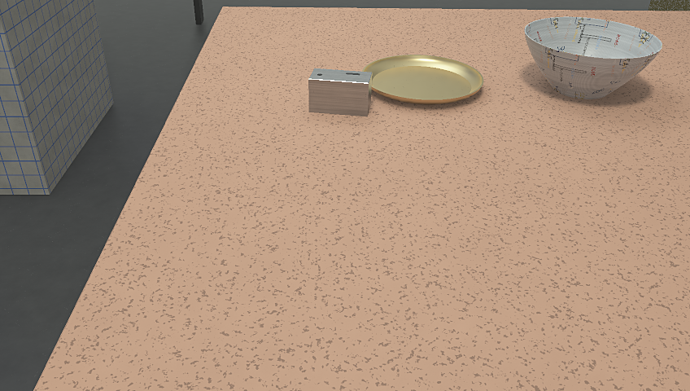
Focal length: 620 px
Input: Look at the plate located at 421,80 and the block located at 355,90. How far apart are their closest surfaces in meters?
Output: 0.01 m
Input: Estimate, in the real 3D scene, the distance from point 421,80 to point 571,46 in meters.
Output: 0.19 m
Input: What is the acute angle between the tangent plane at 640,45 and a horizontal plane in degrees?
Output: 63°
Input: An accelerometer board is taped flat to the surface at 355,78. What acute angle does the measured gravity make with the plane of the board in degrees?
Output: 88°
